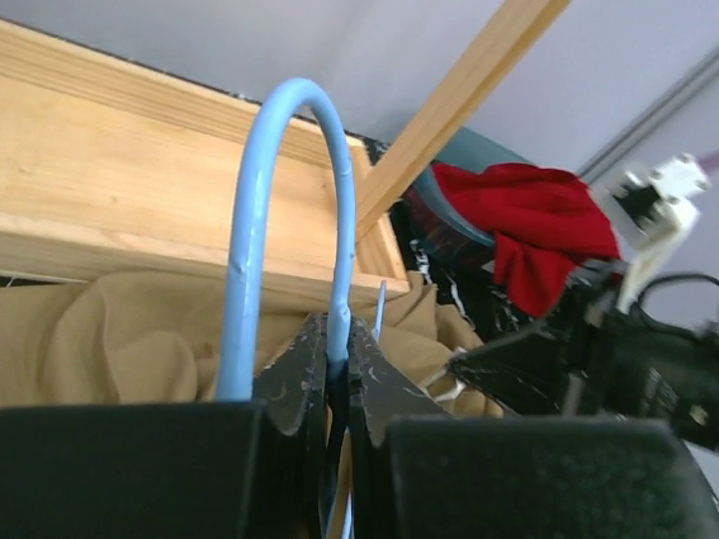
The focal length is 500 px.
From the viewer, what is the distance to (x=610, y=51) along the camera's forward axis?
722 millimetres

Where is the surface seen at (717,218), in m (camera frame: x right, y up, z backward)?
(0.544, 0.077, -0.756)

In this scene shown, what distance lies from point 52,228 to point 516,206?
1.589 ft

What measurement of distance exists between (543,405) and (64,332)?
292 mm

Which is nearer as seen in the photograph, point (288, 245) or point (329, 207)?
point (288, 245)

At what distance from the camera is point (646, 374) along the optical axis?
0.252 meters

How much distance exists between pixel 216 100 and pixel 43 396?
13.97 inches

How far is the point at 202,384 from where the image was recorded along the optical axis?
1.143 feet

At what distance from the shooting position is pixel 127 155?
0.471 m

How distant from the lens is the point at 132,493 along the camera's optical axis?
0.108ft

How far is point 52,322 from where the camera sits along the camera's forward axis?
0.989ft

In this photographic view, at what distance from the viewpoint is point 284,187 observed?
566 millimetres

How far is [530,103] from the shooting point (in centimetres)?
77.0

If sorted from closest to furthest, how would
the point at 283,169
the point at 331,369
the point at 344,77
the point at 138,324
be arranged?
the point at 331,369
the point at 138,324
the point at 283,169
the point at 344,77

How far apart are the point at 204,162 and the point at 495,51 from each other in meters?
0.307

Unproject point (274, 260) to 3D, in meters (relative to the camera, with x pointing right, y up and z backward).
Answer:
(-0.074, 0.008, -0.426)

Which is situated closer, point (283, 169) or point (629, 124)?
point (283, 169)

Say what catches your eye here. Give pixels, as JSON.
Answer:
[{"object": "hanger", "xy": [302, 86]}]
